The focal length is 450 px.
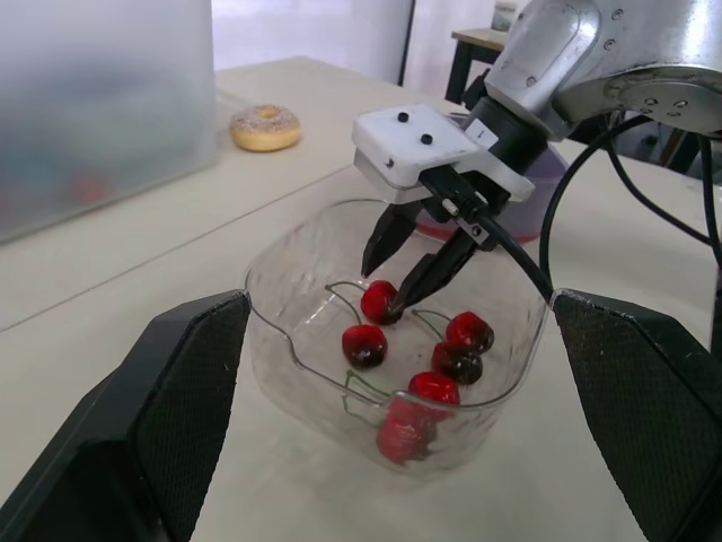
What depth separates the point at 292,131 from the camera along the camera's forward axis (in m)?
0.55

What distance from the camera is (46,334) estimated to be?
0.28 m

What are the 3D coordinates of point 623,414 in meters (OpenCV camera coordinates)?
(0.045, 0.025, 0.076)

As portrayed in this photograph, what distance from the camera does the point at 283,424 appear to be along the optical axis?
24.9cm

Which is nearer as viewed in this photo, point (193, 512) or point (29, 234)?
point (193, 512)

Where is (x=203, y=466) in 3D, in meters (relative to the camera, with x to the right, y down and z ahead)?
(-0.027, 0.033, 0.074)

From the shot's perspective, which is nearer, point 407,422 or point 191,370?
point 191,370

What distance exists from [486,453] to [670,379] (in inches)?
8.01

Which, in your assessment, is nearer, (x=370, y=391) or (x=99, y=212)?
(x=370, y=391)

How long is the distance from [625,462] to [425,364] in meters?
0.22

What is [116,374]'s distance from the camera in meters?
0.06

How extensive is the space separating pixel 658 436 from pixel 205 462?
0.07 metres

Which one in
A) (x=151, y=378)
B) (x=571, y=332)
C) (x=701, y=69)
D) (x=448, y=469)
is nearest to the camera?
(x=151, y=378)

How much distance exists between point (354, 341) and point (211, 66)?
0.33 metres

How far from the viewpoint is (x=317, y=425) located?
0.25 metres

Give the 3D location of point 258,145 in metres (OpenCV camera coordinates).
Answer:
(-0.123, -0.147, 0.523)

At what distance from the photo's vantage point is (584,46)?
20.5cm

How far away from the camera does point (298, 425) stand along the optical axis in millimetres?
250

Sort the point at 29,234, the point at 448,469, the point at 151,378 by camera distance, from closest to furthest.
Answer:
the point at 151,378, the point at 448,469, the point at 29,234

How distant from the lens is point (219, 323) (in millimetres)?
82

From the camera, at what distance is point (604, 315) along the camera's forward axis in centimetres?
8.1

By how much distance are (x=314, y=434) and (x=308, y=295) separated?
0.10 meters

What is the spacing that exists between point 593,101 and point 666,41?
0.04 meters
